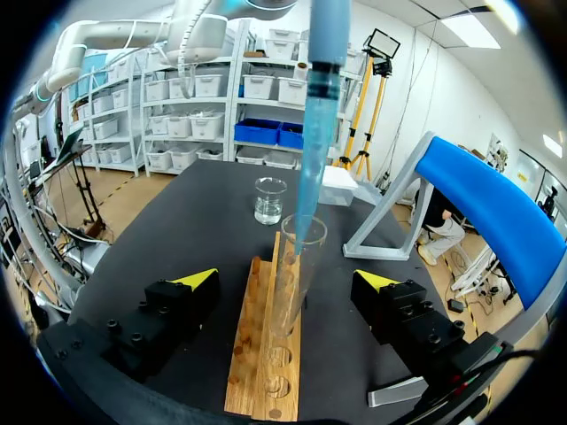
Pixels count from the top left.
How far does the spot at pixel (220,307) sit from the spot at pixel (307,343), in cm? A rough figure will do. 13 cm.
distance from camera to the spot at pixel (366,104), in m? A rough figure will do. 1.86 m.
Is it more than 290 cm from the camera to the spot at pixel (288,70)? No.
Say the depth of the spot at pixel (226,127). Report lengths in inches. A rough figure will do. 65 in.
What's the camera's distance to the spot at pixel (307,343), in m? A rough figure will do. 0.20 m.
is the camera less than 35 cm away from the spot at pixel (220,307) Yes.
